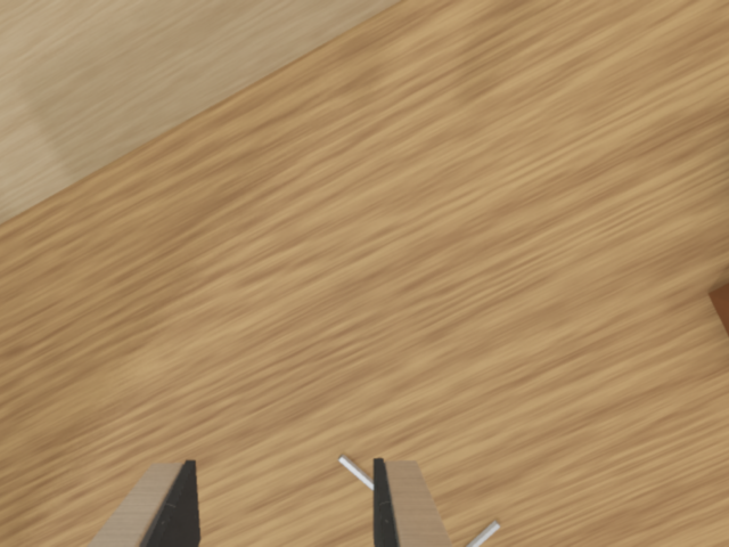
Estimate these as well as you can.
Query: What's the z-distance of point (x=674, y=51) from the camera (cm)?
Result: ~26.0 cm
Query: please estimate depth for point (x=476, y=316)
Use cm.
Result: ~27.9 cm
Query: Work out how far point (x=548, y=259) is from the camera's viewpoint. Use cm.
Result: ~27.5 cm
Query: Estimate how far point (x=548, y=174) lies from the hex key near (x=369, y=484) in the physical scene. Use cm.
Result: ~15.8 cm
Query: Kindly provide the distance between point (x=638, y=75) and point (x=400, y=13). Use cm.
Result: ~10.0 cm
